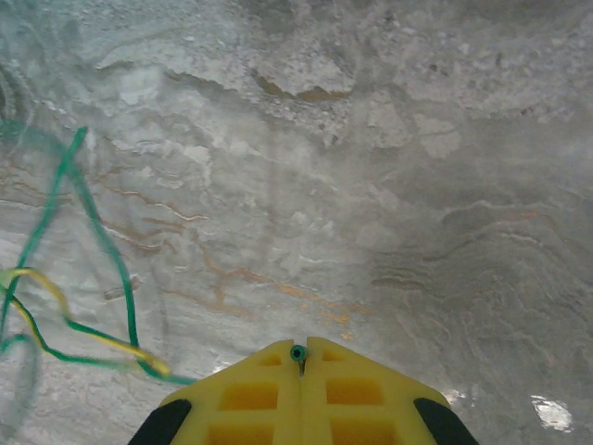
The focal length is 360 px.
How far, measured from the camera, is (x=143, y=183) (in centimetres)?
15.9

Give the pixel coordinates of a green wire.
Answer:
(298, 352)

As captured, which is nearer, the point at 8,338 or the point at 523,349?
the point at 523,349

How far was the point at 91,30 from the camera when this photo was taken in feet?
0.538

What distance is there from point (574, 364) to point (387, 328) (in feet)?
0.181

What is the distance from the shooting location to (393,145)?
0.121 meters

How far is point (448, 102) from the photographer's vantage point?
11.5cm

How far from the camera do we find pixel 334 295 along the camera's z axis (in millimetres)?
132

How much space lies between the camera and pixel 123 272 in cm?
16.6

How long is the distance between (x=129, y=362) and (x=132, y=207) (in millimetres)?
73

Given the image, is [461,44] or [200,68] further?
[200,68]

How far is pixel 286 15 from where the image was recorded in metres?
0.131

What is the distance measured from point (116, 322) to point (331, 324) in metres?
0.105

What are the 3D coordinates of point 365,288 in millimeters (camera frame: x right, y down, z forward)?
(24, 23, 128)

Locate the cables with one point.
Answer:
(120, 346)

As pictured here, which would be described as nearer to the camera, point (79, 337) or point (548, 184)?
point (548, 184)

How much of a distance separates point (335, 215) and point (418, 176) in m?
0.031

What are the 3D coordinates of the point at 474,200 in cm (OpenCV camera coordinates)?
(5.6, -0.7, 11.4)

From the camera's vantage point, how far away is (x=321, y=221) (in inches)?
5.19
